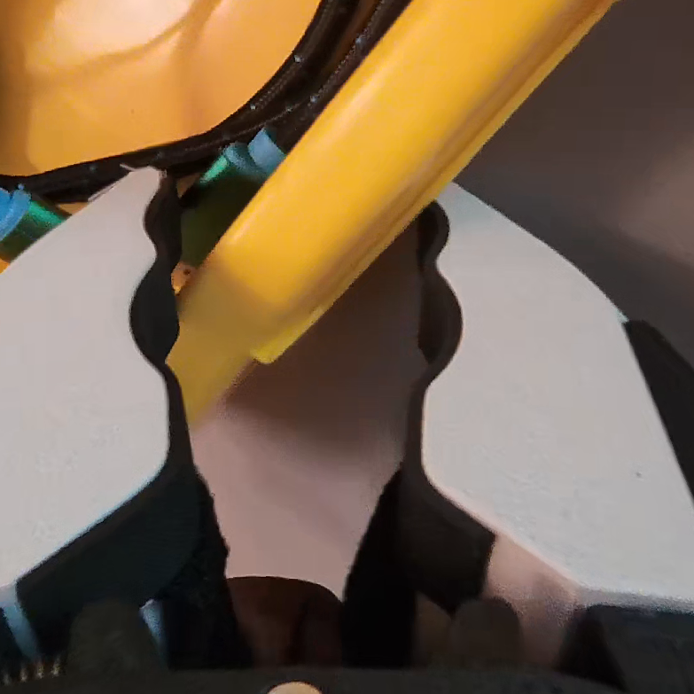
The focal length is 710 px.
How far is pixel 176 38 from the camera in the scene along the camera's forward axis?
0.148 m

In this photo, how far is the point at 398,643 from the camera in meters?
0.178

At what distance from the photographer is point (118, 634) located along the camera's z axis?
6.1 cm

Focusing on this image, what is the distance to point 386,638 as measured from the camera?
179mm

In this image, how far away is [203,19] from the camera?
14.5cm

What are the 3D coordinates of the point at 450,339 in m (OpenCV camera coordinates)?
(0.013, -0.002, 0.097)

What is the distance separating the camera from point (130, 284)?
9.5 centimetres

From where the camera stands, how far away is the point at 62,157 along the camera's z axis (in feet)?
0.544

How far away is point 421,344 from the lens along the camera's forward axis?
4.34 inches

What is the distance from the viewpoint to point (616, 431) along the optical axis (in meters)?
0.081
